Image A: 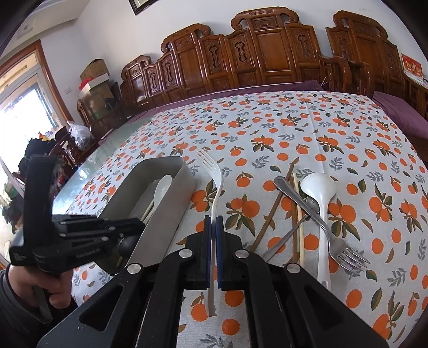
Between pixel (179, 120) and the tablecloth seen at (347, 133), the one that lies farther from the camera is pixel (179, 120).
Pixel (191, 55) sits 43.7 in from the camera.
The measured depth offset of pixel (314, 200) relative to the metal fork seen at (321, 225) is 1.0 in.
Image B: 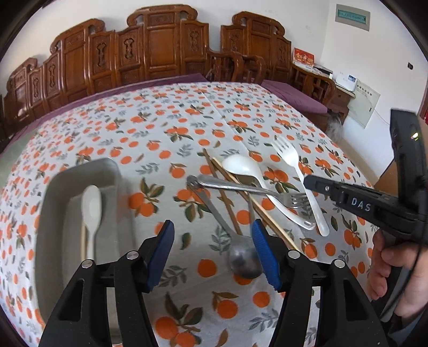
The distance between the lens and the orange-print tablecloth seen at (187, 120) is 13.9 in.
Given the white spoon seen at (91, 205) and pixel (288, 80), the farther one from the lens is pixel (288, 80).
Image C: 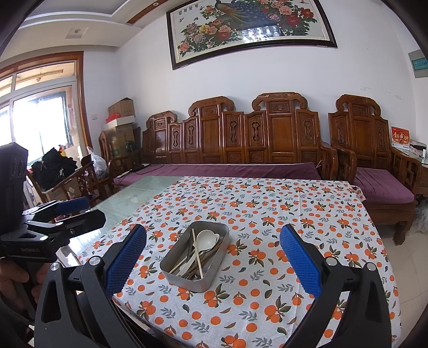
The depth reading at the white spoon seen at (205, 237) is 17.8 in.
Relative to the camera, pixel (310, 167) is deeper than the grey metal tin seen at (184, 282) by 33.5 in.
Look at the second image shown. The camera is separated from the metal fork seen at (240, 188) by 9.1 in.
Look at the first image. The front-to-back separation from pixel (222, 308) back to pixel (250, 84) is 37.2 in.
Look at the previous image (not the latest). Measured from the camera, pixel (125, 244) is 5.3 in away.
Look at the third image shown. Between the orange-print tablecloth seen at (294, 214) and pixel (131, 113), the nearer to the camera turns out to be the orange-print tablecloth seen at (294, 214).
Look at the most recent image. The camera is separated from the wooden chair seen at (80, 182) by 41.7 in.
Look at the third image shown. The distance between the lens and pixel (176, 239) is 19.9 in.
